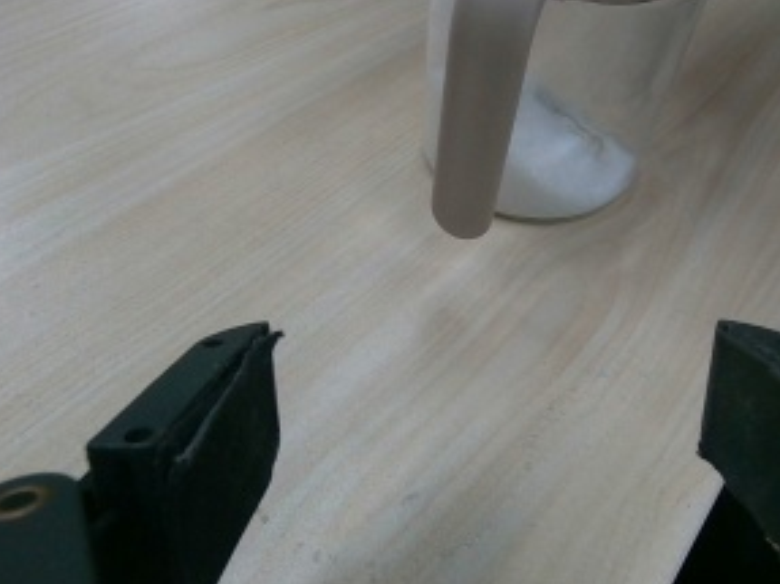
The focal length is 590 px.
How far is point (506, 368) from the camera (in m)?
0.164
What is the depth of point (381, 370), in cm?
16.0
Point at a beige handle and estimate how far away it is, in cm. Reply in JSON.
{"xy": [504, 14], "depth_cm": 11.8}
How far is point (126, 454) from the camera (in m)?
0.063
